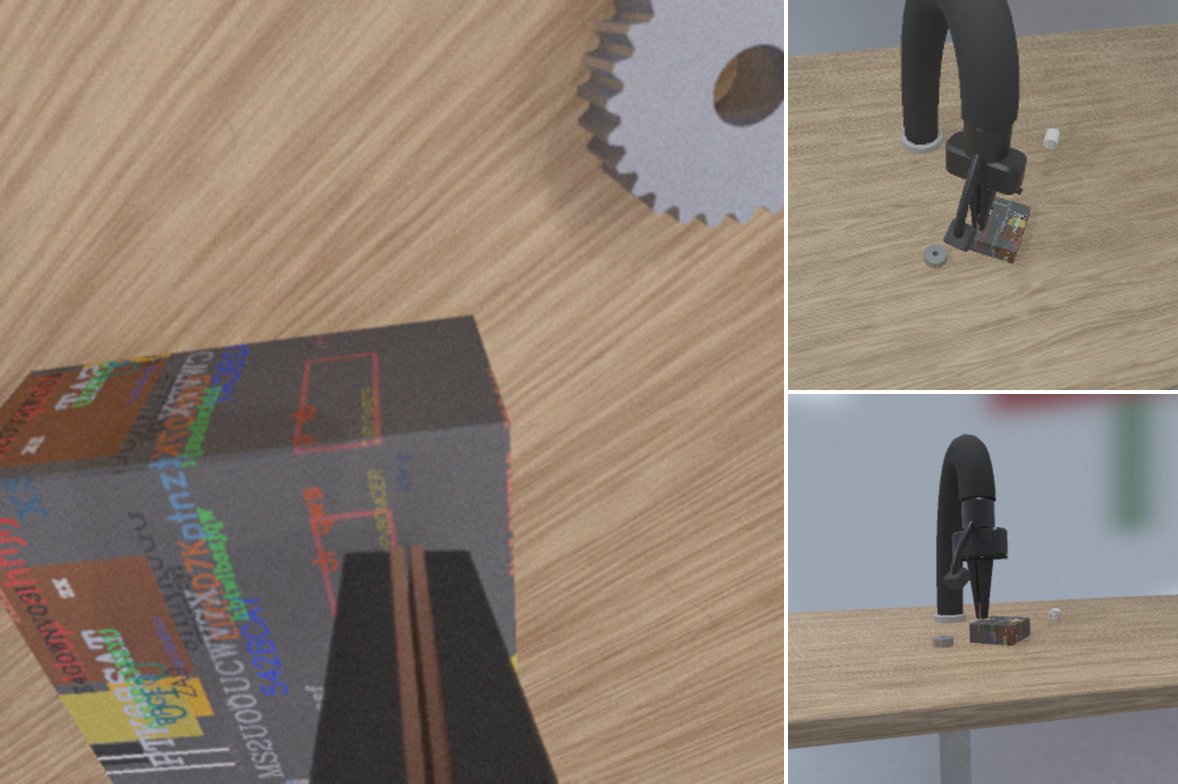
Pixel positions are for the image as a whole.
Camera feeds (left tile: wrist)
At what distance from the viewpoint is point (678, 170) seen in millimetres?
101

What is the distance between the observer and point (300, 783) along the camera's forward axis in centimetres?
14.4

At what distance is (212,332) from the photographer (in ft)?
0.422

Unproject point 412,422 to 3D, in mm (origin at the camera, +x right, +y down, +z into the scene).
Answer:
(3, 5, 99)

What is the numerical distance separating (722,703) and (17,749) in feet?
0.707

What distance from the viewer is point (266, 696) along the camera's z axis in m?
0.127

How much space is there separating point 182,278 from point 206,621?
0.208 ft

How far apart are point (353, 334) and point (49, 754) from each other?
0.179 meters

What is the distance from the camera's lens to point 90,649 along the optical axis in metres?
0.119

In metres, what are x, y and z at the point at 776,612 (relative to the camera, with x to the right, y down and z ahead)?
(0.100, 0.057, 0.177)

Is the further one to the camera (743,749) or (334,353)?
(743,749)

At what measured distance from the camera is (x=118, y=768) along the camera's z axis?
13.9cm

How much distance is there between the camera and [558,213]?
0.119 m

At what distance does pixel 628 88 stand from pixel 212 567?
0.097 m

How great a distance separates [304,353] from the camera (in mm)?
123

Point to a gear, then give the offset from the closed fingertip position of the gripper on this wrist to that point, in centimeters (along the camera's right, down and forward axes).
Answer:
[764,106], offset (5.3, -7.1, -0.2)

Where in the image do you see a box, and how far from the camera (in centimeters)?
(228, 528), 10.4 centimeters
